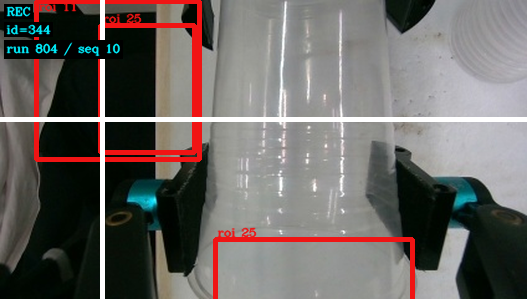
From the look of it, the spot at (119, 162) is 323 mm from the camera.
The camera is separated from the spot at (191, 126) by 203 mm.
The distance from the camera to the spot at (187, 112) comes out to 205 mm.
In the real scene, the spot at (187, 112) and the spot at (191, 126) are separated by 11 mm, point to point.
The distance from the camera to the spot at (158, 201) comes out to 72 mm.
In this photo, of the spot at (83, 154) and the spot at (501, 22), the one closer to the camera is the spot at (501, 22).
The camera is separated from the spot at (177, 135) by 202 mm.
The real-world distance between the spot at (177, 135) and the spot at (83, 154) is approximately 189 mm.
